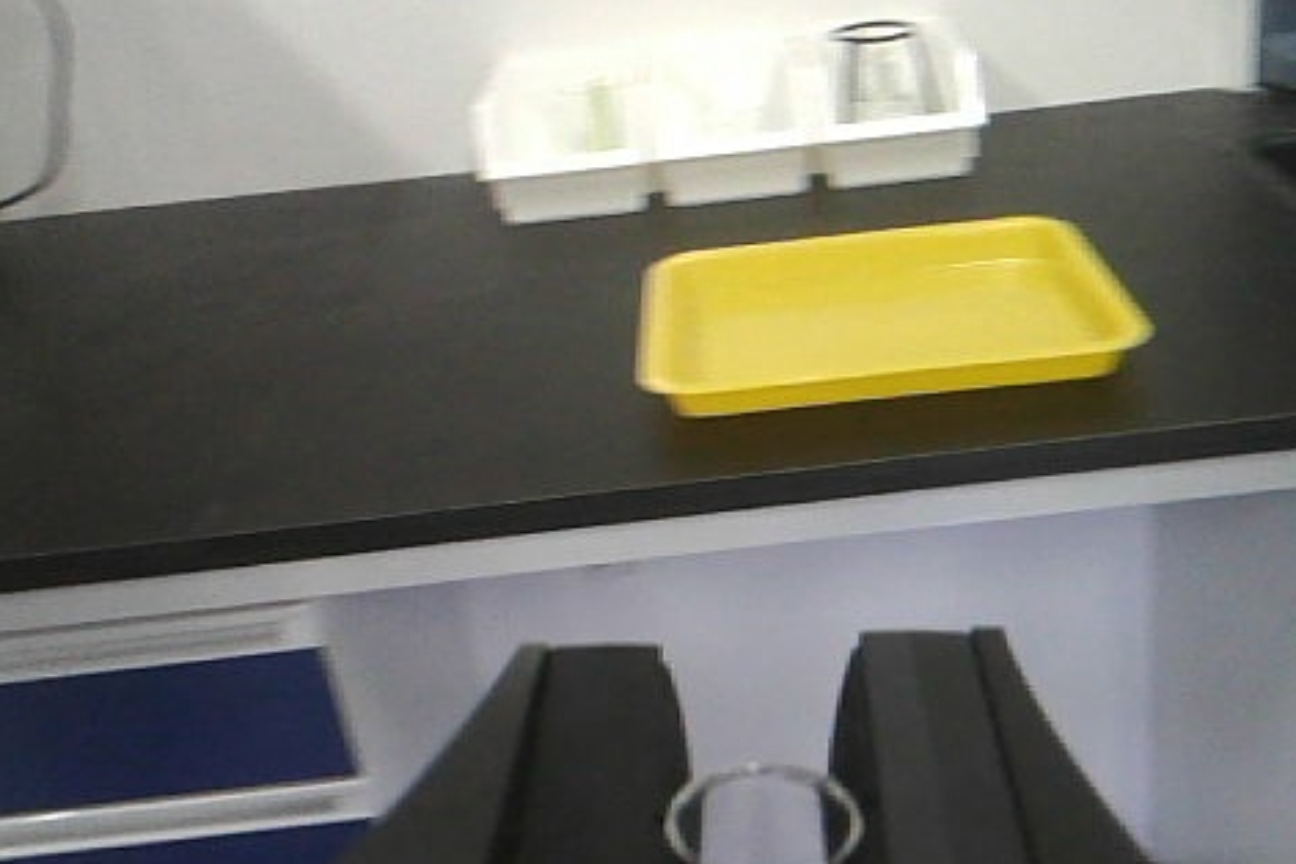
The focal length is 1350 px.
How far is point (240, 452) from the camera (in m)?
0.920
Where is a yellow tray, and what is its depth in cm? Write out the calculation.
Position in the image: (989, 304)
Edges: (643, 338), (1122, 289)
Size in pixels = √((1122 - 643)² + (338 - 289)²) = 481 px
Physical size ≈ 33.2 cm
Distance = focal length × physical size / size in pixels = 1350 × 33.2 / 481 = 93.2 cm
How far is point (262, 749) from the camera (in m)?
0.926
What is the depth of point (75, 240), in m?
1.401
